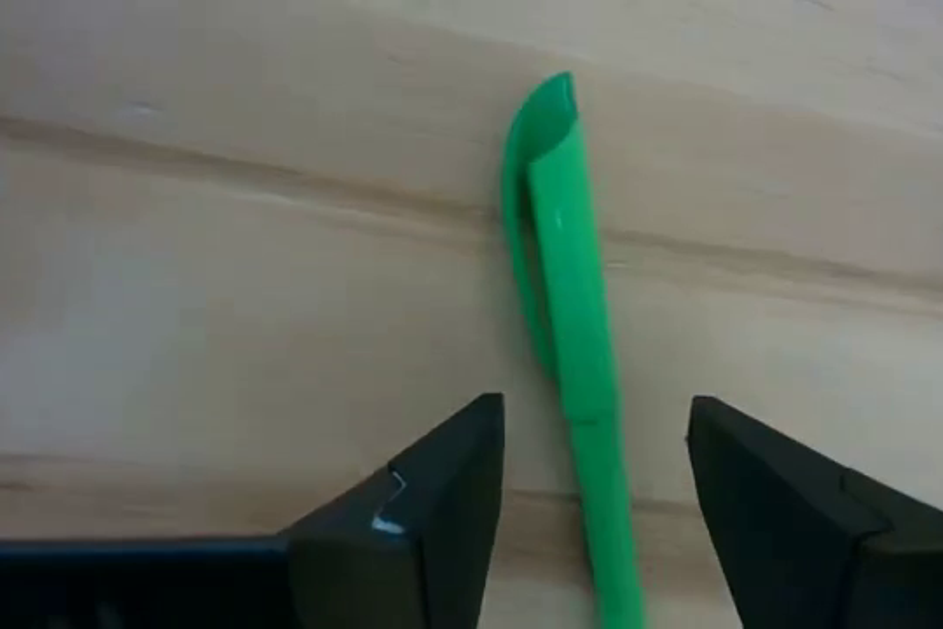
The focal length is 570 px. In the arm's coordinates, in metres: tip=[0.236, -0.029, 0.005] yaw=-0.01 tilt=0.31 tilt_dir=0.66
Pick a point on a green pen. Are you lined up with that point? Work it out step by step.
Green pen: pixel (570, 299)
Going straight down, the gripper lands at: (595, 416)
Gap right in the image ≈ -0.005 m
Gap up in the image ≈ 0.024 m
Image right, in the arm's axes = (cos(yaw), sin(yaw)) = (cos(-0.01), sin(-0.01)) = (1.000, -0.010)
Image up, in the arm's axes = (-sin(yaw), cos(yaw)) = (0.010, 1.000)
Move = gap right × image right + gap up × image up = -0.005 × (1.000, -0.010) + 0.024 × (0.010, 1.000) = (-0.005, 0.024) m
Target = tip + move = (0.236, -0.029) + (-0.005, 0.024) = (0.231, -0.005) m
Distance to move = √((-0.005)² + 0.024²) = 0.025 m
Lined up (within 0.02 m)? 0.025 ≥ 0.02, so no
